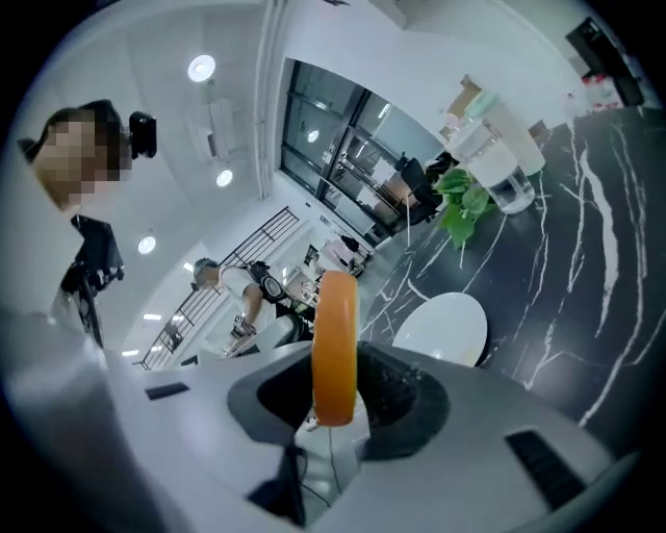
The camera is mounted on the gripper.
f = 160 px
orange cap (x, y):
Orange cap not found
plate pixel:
[441, 329]
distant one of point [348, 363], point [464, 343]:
Point [464, 343]
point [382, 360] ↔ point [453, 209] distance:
39.6cm
